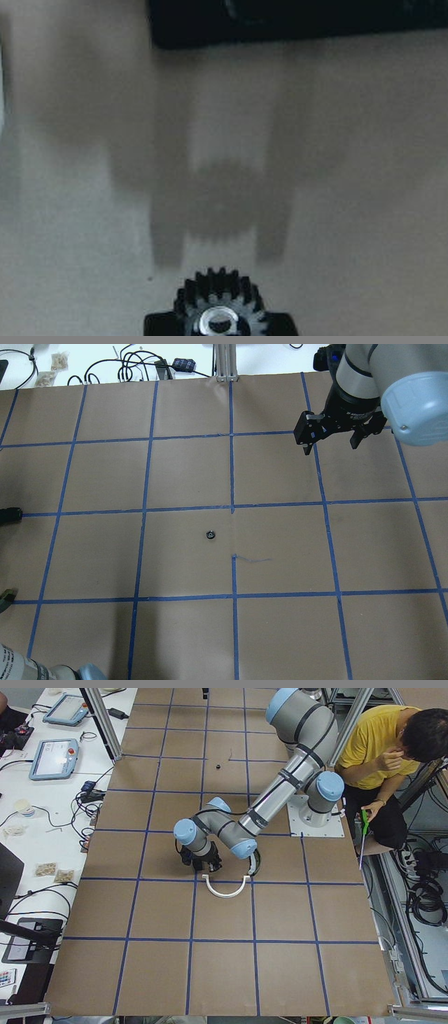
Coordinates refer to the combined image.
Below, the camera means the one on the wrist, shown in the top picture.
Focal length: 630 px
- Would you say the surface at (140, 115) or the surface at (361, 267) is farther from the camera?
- The surface at (361, 267)
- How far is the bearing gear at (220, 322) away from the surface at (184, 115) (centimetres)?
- 5.0 centimetres
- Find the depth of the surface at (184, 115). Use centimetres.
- 14.6 centimetres
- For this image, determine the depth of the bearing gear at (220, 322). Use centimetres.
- 15.2 centimetres
